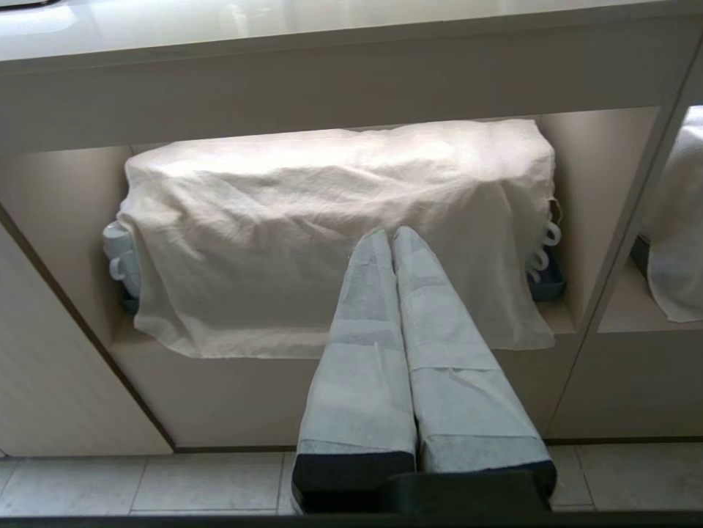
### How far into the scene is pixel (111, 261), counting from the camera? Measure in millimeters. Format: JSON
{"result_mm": 796}

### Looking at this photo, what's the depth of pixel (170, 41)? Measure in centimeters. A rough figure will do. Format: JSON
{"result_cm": 48}

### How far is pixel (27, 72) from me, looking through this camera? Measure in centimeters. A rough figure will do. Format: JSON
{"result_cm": 49}

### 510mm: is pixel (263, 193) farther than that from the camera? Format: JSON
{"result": true}

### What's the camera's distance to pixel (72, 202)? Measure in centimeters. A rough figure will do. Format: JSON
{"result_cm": 76}

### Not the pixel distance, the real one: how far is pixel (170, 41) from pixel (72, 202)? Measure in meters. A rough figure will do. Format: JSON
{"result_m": 0.40}

